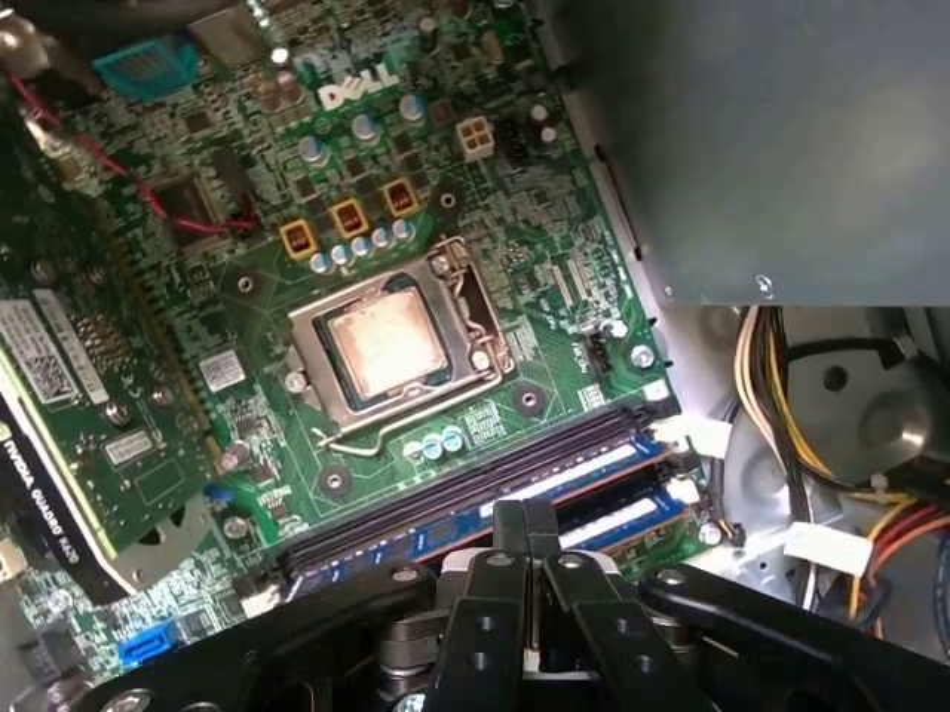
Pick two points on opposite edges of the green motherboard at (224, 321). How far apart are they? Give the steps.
Physical size ~ 17.6 cm
Edges: (24, 408), (587, 164)
Size in pixels = sqrt((587 - 24)**2 + (408 - 164)**2) = 614 px
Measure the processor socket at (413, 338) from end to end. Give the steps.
Physical size ~ 6.8 cm
Edges: (309, 385), (490, 304)
Size in pixels = sqrt((490 - 309)**2 + (385 - 304)**2) = 198 px
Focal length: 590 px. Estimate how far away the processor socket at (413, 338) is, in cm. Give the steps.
Distance = focal length * physical size / size in pixels = 590 * 6.8 / 198 = 20.3 cm
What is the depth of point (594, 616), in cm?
9.6
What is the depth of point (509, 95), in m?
0.20
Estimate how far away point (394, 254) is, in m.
0.20
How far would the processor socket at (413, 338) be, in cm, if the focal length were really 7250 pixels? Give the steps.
Distance = focal length * physical size / size in pixels = 7250 * 6.8 / 198 = 249.0 cm
